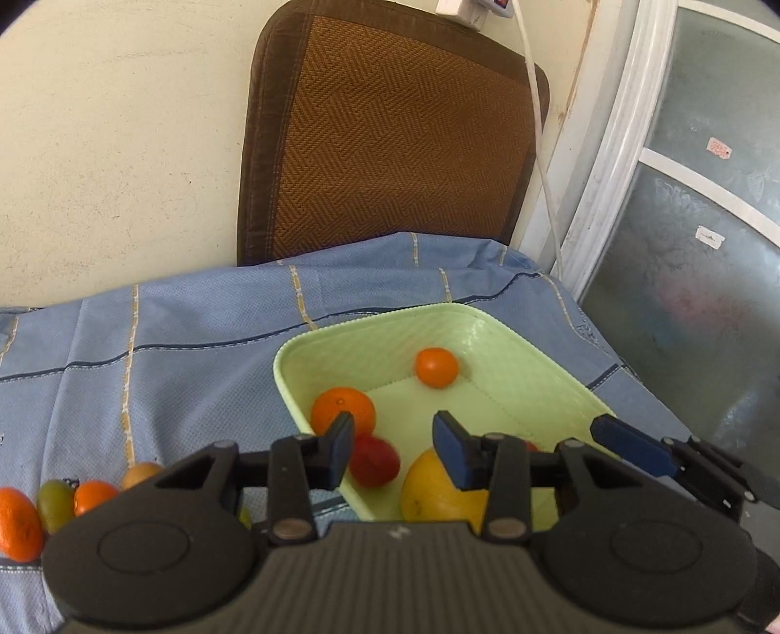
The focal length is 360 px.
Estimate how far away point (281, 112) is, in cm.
25.5
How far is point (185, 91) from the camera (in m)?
0.213
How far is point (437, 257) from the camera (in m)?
0.435
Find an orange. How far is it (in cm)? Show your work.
Position in the image: (334, 401)
Edges: (311, 410), (375, 412)
Size in the image = √((375 − 311)² + (412 − 410)²) = 64 px
Real size ≈ 3.7 cm
Distance = focal length × real size / size in the image = 360 × 3.7 / 64 = 20.8 cm
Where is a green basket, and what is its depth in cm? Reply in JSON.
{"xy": [507, 388], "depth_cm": 26.6}
